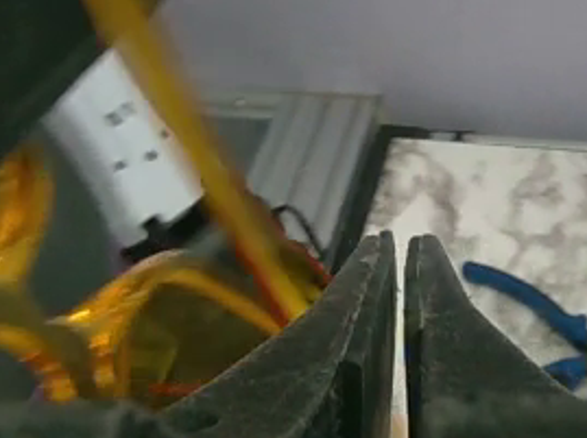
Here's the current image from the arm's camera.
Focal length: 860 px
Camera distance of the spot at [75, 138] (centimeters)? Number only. 50.8
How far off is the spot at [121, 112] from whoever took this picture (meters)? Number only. 0.507
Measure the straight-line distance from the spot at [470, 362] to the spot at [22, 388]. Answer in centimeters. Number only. 59.4
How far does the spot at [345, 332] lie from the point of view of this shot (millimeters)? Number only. 104
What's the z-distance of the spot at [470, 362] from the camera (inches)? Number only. 3.4
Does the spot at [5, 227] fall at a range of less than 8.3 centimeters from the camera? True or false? false
